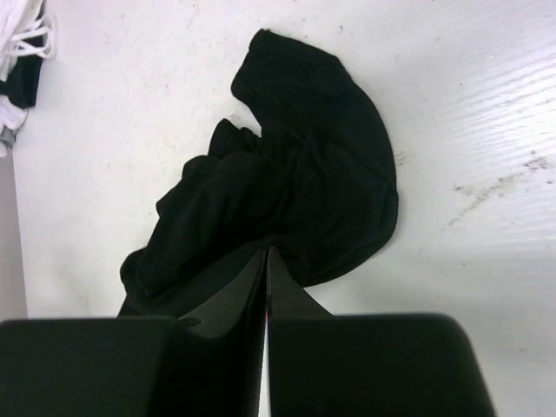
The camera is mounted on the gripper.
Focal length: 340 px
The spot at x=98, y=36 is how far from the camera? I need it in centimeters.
roughly 43.1 cm
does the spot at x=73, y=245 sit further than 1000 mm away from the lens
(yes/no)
no
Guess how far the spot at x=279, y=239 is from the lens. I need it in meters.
roughly 0.225 m
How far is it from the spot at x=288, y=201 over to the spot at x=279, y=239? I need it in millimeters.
roughly 27 mm
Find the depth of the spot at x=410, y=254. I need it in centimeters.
roughly 20.2 cm
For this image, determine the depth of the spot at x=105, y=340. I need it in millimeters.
roughly 33 mm
